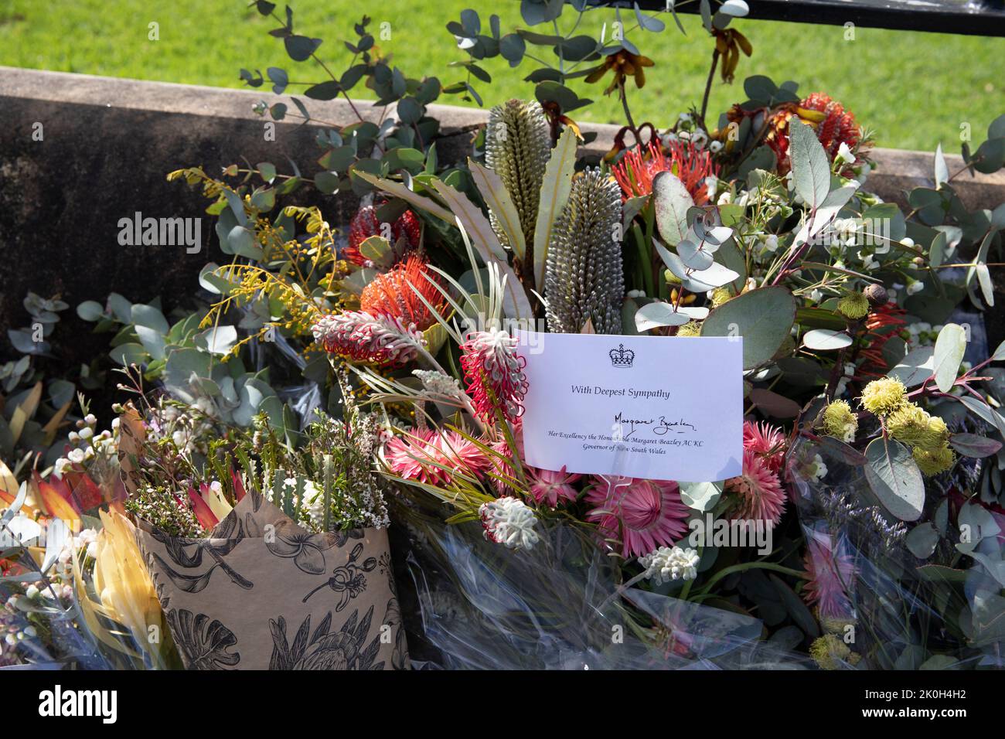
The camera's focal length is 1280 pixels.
the white sympathy card seen at 634,404 end-to-end length: 15 cm
bigger in real life the red grevillea flower seen at 368,337 or the cream banksia cone seen at 587,260: the cream banksia cone
the red grevillea flower seen at 368,337_width: 3 cm
estimated width of the cream banksia cone seen at 587,260: 5 cm
the cream banksia cone seen at 587,260 distance from viewpoint: 90 cm
